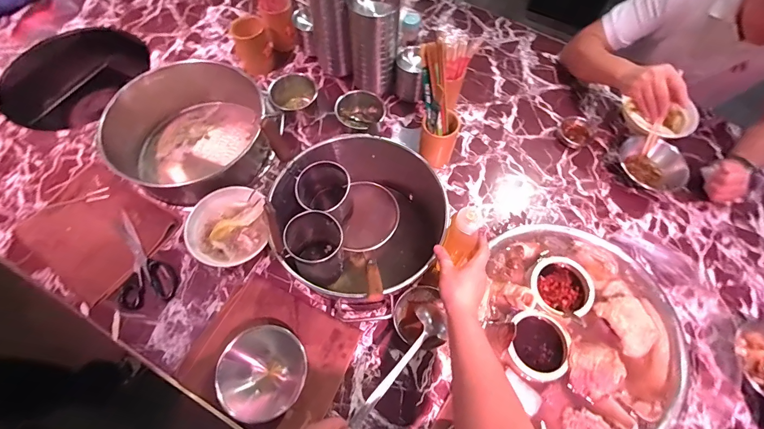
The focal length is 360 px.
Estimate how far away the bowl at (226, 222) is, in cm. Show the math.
Endpoints: (182, 229), (268, 229)
Actual size ~ 18.1 cm
Apparent size = 268 - 182 = 86 px
Distance from the camera = focal length * actual size / apparent size = 360 * 18.1 / 86 = 75.8 cm
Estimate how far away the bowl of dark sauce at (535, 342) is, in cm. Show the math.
Endpoints: (539, 311), (539, 382)
Actual size ~ 13.9 cm
Apparent size = 382 - 311 = 71 px
Distance from the camera = focal length * actual size / apparent size = 360 * 13.9 / 71 = 70.5 cm
